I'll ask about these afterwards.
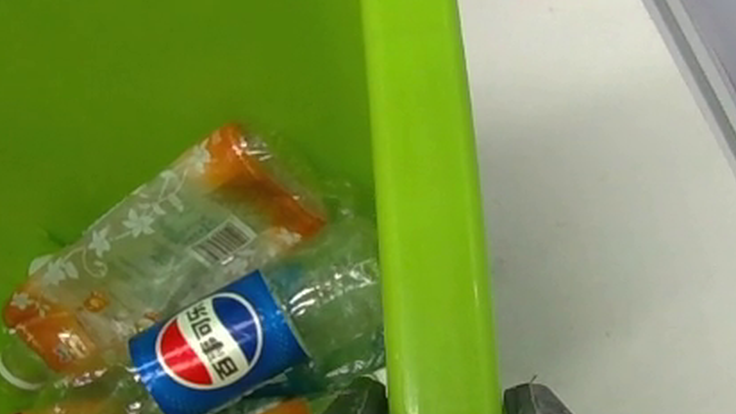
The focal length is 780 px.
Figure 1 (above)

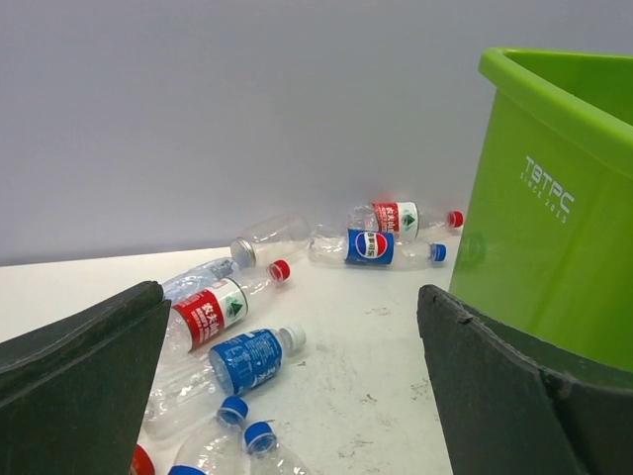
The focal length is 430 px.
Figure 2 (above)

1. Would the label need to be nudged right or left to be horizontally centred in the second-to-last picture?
right
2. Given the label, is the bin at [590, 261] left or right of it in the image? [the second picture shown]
right
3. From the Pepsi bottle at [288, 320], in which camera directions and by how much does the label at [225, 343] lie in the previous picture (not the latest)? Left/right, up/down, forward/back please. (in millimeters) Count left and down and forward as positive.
(30, 11, 1)
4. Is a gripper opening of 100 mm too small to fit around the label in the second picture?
No
